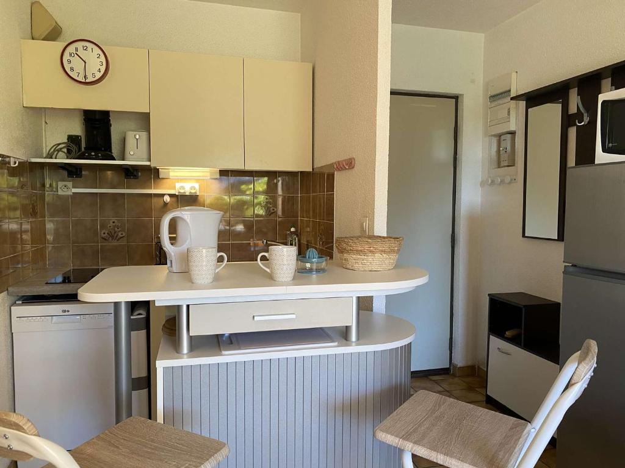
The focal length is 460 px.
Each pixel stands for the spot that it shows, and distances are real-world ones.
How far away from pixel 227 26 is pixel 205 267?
2.27 m

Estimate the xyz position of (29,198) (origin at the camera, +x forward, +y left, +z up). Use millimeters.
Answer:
(2631, 1627, 202)

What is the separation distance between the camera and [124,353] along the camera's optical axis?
1.58 meters

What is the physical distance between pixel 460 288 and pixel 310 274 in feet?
7.07

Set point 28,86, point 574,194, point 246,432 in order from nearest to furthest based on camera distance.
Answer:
point 246,432
point 574,194
point 28,86

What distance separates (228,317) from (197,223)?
0.37 metres

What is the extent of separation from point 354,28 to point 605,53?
52.8 inches

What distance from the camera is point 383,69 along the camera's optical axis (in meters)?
2.04

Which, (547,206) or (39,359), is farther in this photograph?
(547,206)

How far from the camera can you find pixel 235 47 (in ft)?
10.4

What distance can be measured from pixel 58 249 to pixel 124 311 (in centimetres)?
177

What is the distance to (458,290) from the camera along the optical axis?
3508 millimetres

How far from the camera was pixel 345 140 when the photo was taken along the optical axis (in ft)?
8.04

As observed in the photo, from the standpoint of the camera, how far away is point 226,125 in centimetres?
288

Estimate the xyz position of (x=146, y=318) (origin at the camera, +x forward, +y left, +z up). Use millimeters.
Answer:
(2439, 884, -451)

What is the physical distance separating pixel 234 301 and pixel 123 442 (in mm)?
494

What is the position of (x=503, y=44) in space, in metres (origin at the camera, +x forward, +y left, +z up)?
(3.20, -1.34, 1.32)

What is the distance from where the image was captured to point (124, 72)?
8.88 feet

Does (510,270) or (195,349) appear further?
(510,270)

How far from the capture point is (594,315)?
1.81m

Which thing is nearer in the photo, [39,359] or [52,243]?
[39,359]

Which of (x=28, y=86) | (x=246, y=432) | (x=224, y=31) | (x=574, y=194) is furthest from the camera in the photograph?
(x=224, y=31)

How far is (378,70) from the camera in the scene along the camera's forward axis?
6.66ft
